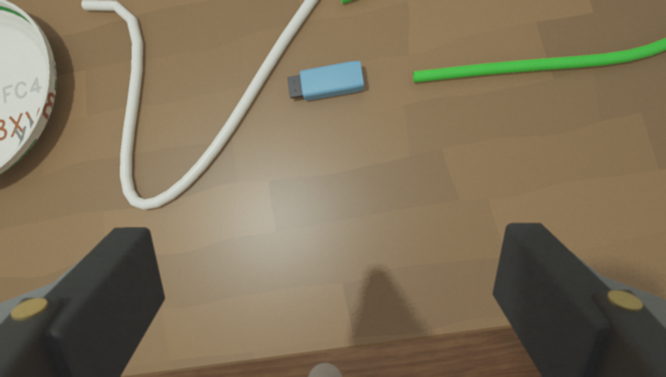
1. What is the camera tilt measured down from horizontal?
79 degrees
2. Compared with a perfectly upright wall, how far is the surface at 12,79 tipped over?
90 degrees
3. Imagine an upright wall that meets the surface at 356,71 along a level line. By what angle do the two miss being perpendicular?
3 degrees
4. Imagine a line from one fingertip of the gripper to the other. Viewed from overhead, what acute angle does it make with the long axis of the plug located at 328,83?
7 degrees
